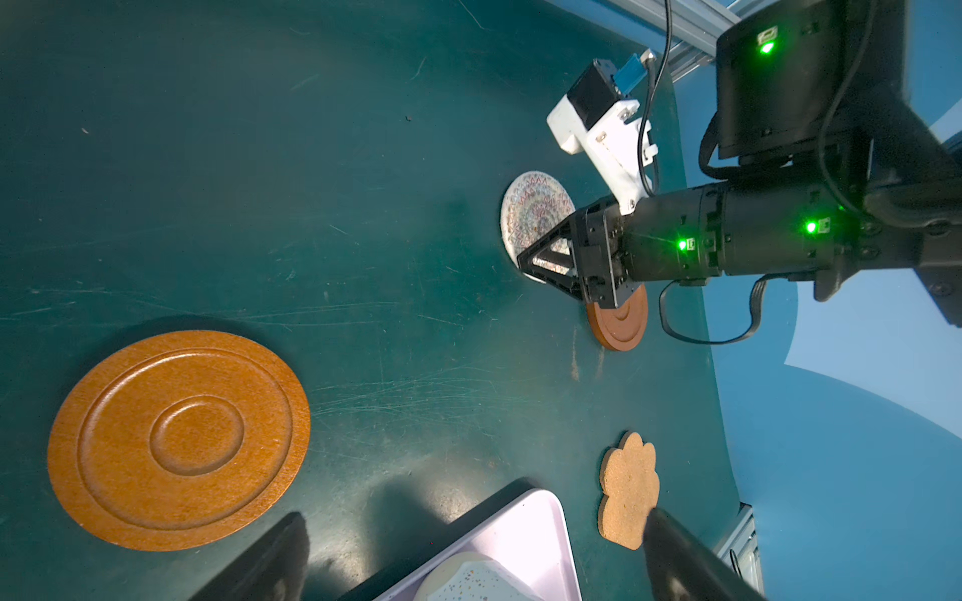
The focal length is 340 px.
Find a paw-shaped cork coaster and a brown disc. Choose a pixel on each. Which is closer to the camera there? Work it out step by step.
Paw-shaped cork coaster: at (629, 479), depth ≈ 40.0 cm
Brown disc: at (182, 432), depth ≈ 18.2 cm
Compare the depths: 18.2 < 40.0
Closer to the camera: brown disc
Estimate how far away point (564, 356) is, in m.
0.35
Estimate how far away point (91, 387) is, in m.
0.16
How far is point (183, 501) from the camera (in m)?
0.18
